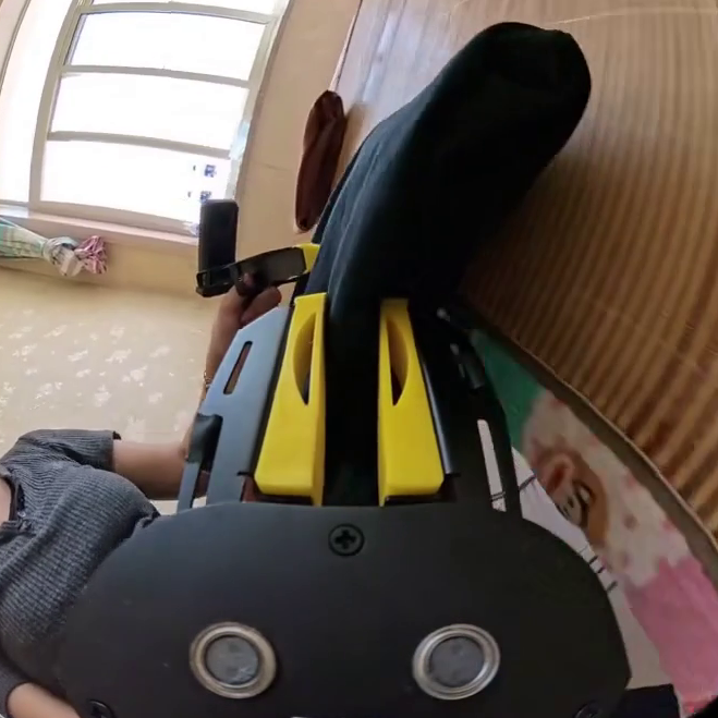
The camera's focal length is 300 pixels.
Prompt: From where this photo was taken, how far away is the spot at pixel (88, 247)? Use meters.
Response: It's about 1.121 m away.

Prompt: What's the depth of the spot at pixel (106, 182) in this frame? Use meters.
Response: Its depth is about 1.155 m.

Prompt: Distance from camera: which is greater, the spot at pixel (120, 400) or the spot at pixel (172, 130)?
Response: The spot at pixel (172, 130), by depth.

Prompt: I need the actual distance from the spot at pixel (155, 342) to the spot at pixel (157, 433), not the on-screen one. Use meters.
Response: 0.523 m

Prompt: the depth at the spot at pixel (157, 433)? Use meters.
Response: Roughly 0.821 m.

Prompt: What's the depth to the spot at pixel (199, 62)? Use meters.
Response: 0.918 m, roughly.

